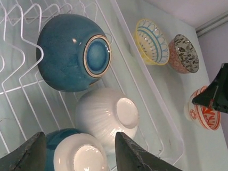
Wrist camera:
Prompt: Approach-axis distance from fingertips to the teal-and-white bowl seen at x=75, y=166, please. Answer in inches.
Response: 1.8

